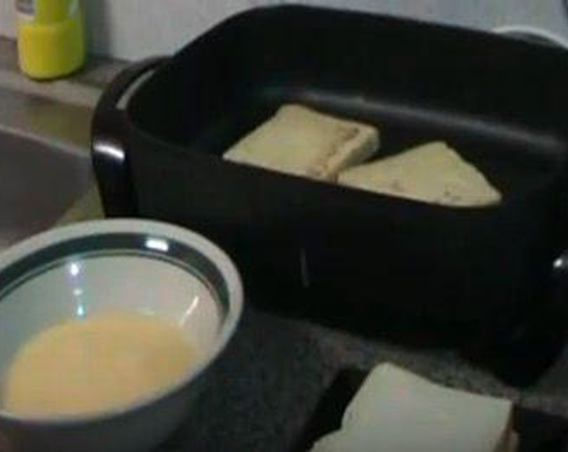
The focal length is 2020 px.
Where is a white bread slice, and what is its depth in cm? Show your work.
Position in the image: (424, 178)
Edges: (343, 171), (498, 190)
Size in the image = √((498 − 343)² + (190 − 171)²) = 156 px
True size ≈ 12.5 cm
Distance from the camera = focal length × true size / size in the image = 2020 × 12.5 / 156 = 161.9 cm
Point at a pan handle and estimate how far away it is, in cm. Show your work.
Position in the image: (115, 142)
Edges: (109, 216), (127, 67)
Size in the image = √((127 − 109)² + (216 − 67)²) = 150 px
True size ≈ 12.0 cm
Distance from the camera = focal length × true size / size in the image = 2020 × 12.0 / 150 = 161.6 cm
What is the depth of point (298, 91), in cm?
179.0
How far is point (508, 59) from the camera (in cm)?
169.2
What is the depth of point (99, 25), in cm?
197.9
